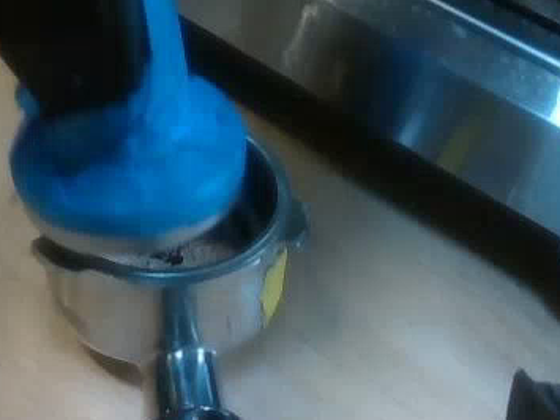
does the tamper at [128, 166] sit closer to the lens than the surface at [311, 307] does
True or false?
True.
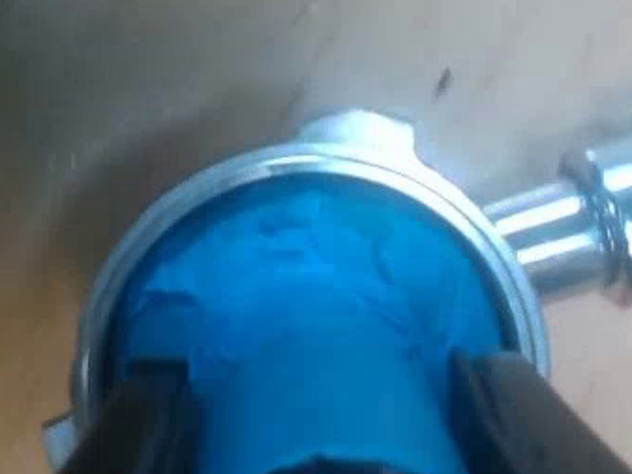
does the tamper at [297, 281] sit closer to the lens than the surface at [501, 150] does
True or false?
True.
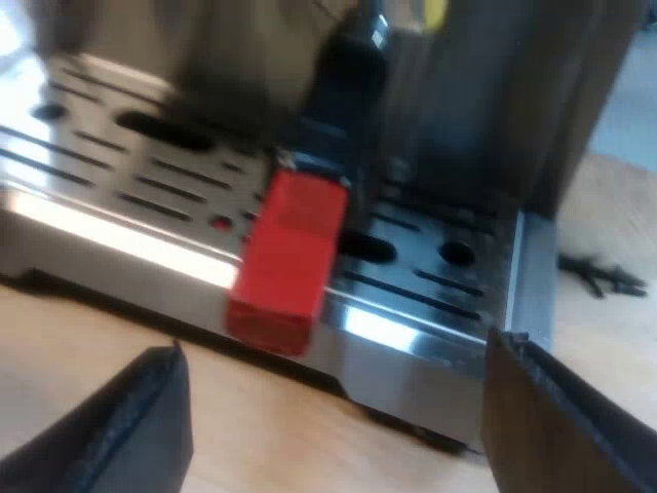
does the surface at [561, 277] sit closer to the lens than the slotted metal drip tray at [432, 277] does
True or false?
False.
